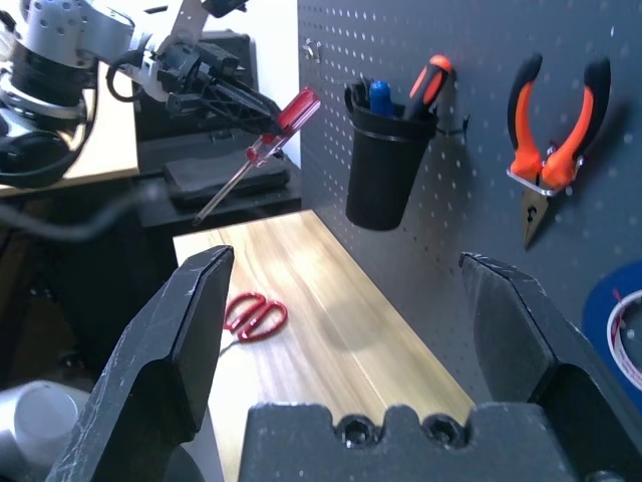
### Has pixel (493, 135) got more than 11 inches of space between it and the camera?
yes

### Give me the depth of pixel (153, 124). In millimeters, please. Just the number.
1567

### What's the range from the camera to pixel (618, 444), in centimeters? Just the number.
6.6

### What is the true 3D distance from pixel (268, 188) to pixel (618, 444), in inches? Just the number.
43.8

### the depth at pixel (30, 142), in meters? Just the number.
0.378

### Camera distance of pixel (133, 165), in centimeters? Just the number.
76.1

